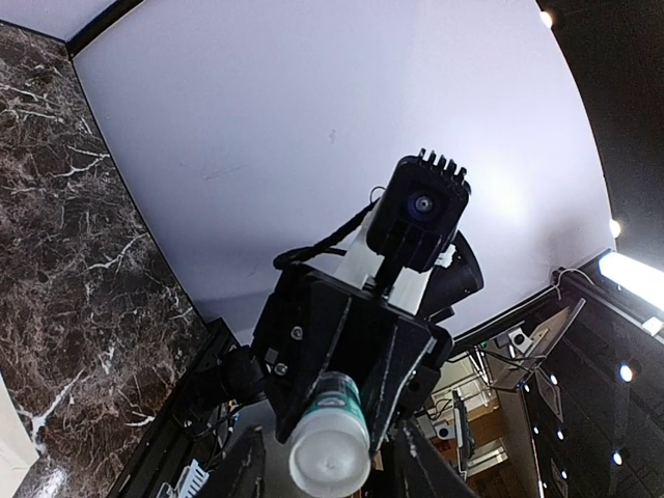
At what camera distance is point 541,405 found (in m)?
4.326

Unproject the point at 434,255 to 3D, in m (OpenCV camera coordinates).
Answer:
(0.053, 0.003, 0.165)

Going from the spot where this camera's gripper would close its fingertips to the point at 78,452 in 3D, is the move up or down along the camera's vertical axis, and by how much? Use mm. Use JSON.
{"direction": "down", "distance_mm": 164}

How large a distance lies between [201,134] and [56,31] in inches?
16.83

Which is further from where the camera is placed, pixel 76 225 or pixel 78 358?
pixel 76 225

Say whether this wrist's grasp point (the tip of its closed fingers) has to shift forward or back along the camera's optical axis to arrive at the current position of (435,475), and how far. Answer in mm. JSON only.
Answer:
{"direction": "back", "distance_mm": 30}

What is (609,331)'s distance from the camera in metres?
2.759

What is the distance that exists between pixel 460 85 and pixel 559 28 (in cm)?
216.3

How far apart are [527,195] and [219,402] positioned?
0.704 metres

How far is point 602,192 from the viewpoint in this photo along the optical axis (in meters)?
0.637

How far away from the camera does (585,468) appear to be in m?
3.206

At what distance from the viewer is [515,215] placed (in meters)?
0.666

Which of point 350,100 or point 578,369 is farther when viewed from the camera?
point 578,369

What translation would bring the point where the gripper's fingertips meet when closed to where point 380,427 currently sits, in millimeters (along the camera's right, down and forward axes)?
(17, 7, 18)

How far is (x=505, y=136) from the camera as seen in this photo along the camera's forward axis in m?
0.627

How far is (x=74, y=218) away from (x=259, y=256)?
367 millimetres

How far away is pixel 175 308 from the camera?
1.978ft

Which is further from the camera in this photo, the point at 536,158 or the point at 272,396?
the point at 536,158

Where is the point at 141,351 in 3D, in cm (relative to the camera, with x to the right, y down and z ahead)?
(-26.8, 14.9, 46.5)

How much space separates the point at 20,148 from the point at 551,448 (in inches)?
243.30

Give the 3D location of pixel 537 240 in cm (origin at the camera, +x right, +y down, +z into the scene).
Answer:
(46.5, -2.2, 67.6)

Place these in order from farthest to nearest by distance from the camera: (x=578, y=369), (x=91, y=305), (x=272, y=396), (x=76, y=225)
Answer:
(x=578, y=369) → (x=76, y=225) → (x=91, y=305) → (x=272, y=396)

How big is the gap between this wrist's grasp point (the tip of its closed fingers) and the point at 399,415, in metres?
0.108

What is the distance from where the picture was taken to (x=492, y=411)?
487.0 centimetres

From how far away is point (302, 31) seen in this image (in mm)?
598

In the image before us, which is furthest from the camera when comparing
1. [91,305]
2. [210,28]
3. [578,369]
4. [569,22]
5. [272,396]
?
[578,369]
